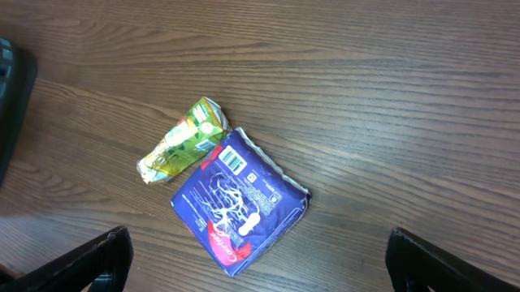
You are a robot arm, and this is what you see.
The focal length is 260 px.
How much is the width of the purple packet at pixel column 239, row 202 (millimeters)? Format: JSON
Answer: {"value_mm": 124}
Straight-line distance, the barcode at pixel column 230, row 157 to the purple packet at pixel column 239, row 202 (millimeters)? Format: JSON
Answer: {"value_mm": 51}
